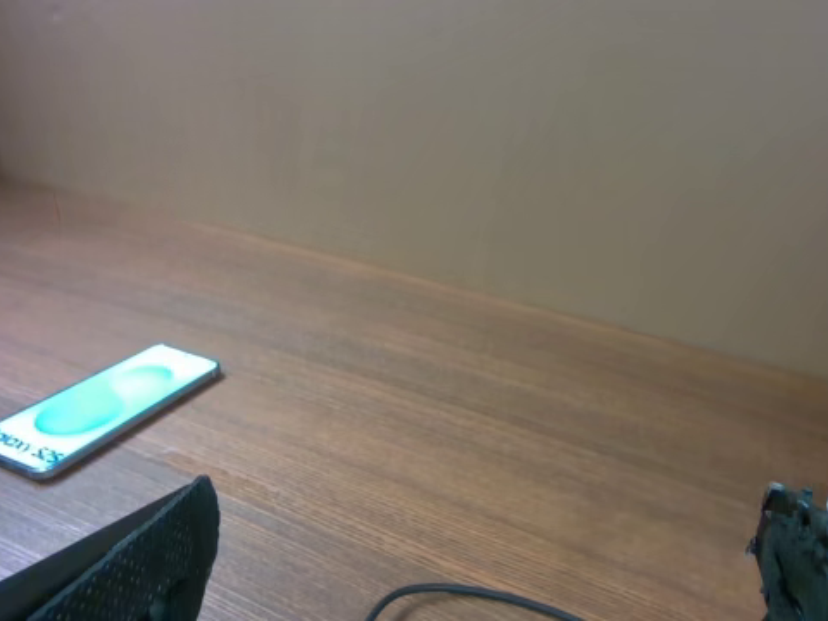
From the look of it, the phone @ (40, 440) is 347 millimeters from the camera.
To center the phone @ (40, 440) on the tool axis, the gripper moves 283 millimeters to the left and 148 millimeters down.
